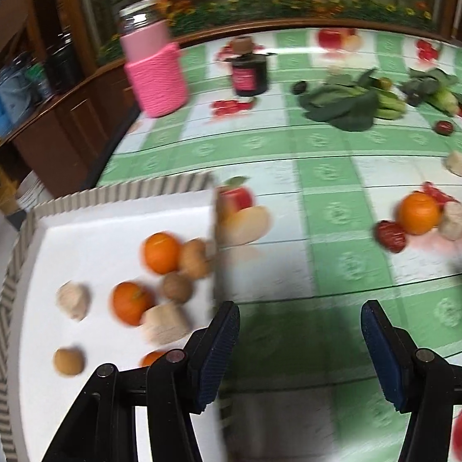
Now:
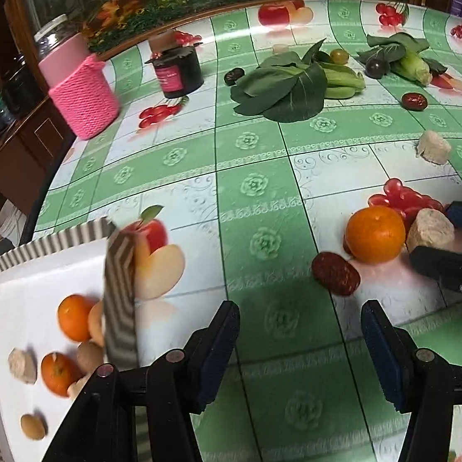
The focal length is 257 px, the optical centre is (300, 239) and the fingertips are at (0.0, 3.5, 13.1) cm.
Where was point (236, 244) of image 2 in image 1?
[315, 211]
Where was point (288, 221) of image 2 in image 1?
[354, 200]
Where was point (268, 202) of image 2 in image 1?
[338, 185]
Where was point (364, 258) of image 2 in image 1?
[409, 230]
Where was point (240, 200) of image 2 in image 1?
[316, 181]
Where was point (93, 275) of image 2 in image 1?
[178, 222]
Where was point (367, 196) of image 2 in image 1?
[409, 191]
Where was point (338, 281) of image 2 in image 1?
[392, 241]
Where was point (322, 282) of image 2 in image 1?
[381, 241]
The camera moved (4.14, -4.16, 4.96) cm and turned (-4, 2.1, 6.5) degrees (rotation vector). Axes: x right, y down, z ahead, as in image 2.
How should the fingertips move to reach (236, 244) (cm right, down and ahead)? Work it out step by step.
In image 1: (315, 211)
Lens distortion: small
Corrected for the turn = (315, 211) rotated by (4, -2.1, -6.5) degrees = (301, 192)
Disparity in x = 301 - 236 = 65 px
Pixels from centre = 301 - 300 = 1 px
Depth = (focal length × move right - pixels from centre × move ahead) / disparity = (257 × 4.14 - 1 × 4.96) / 65 = (1063.98 - 4.96) / 65 = 1059.02 / 65 = 16.3 cm
Right of the camera = (x - centre x) × depth / focal length = (236 - 300) × 16.3 / 257 = -4.1 cm
Down from the camera = (y - centre y) × depth / focal length = (244 - 239) × 16.3 / 257 = 0.3 cm
Offset = (right, down, depth) - fingertips = (-4.1, 0.3, 16.3) - (0.0, 3.5, 13.1) = (-4.1, -3.2, 3.2) cm
Is that point where the fingertips would close? no
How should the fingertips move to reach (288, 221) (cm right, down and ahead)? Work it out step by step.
In image 1: (354, 200)
Lens distortion: small
Corrected for the turn = (354, 200) rotated by (4, -2.1, -6.5) degrees = (339, 176)
Disparity in x = 339 - 288 = 51 px
Pixels from centre = 339 - 300 = 39 px
Depth = (focal length × move right - pixels from centre × move ahead) / disparity = (257 × 4.14 - 39 × 4.96) / 51 = (1063.98 - 193.44) / 51 = 870.54 / 51 = 17.1 cm
Right of the camera = (x - centre x) × depth / focal length = (288 - 300) × 17.1 / 257 = -0.8 cm
Down from the camera = (y - centre y) × depth / focal length = (221 - 239) × 17.1 / 257 = -1.2 cm
Offset = (right, down, depth) - fingertips = (-0.8, -1.2, 17.1) - (0.0, 3.5, 13.1) = (-0.8, -4.7, 4.0) cm
Is that point where the fingertips would close? no
